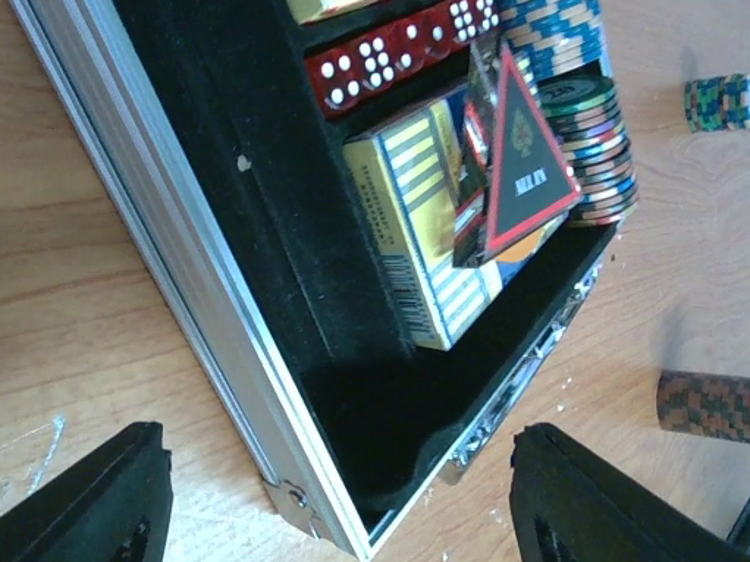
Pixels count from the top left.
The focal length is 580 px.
Operator: what in-plane offset gets the end effector aligned with the case at (173,59) in the wrist cam view
Robot: left 3.9 centimeters, then up 5.6 centimeters
Operator: Looking down the gripper's axis, how far ahead of the tips is the case at (173,59)?
Robot: 6.6 centimeters
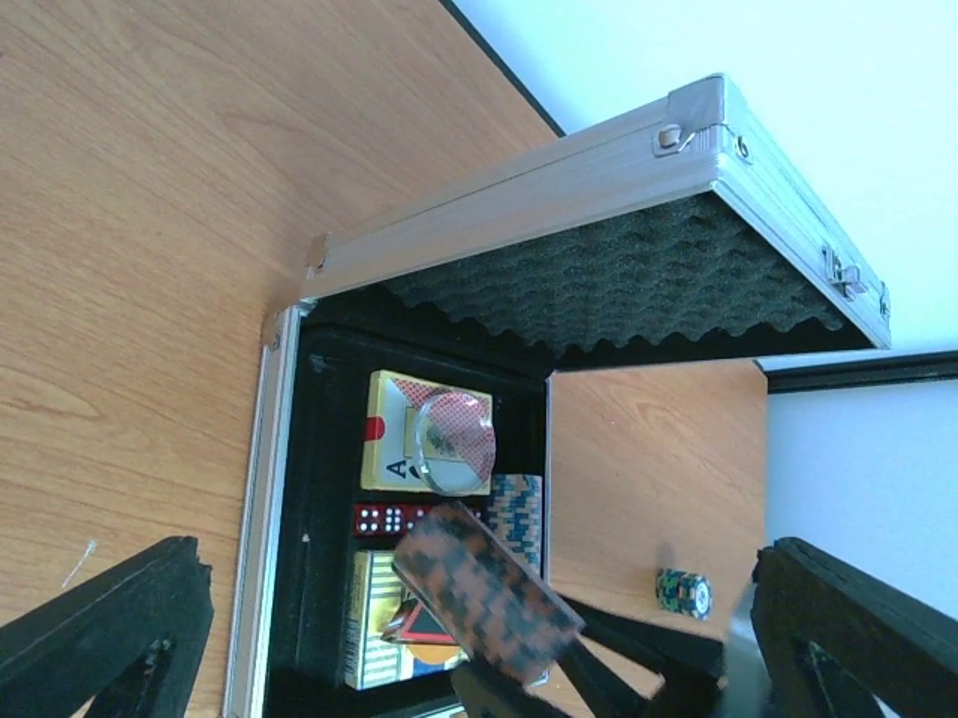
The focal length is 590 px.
Operator: what in-plane offset gets the end effector aligned with the case at (660,235) in the wrist cam view
Robot: right 6.6 centimeters, then up 2.3 centimeters
Operator: Looking down the gripper's axis, how far ahead of the tips is the case at (660,235)?
Robot: 14.4 centimeters
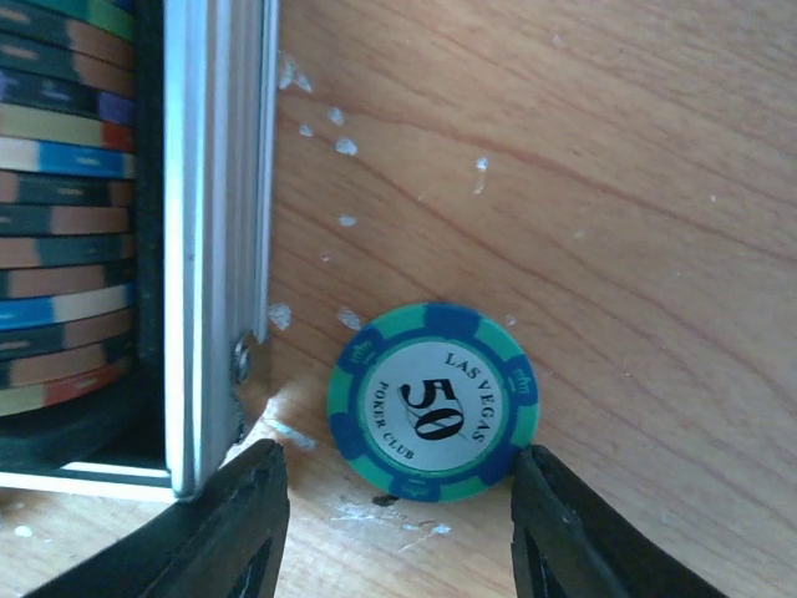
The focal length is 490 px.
Operator: what in-plane offset gets the end effector aligned with the chip at (432,404) in the wrist cam view
Robot: right 0.5 centimeters, then up 1.3 centimeters
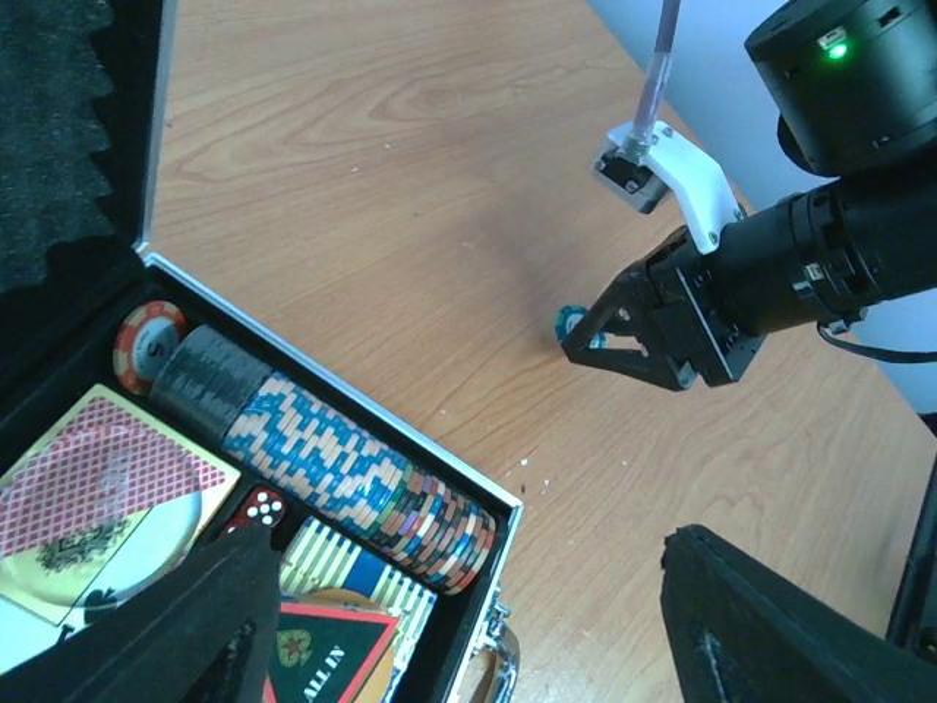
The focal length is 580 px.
Operator: what in-plane offset gets the end effector aligned with the case at (69,284) in the wrist cam view
Robot: left 15.1 centimeters, then up 0.6 centimeters
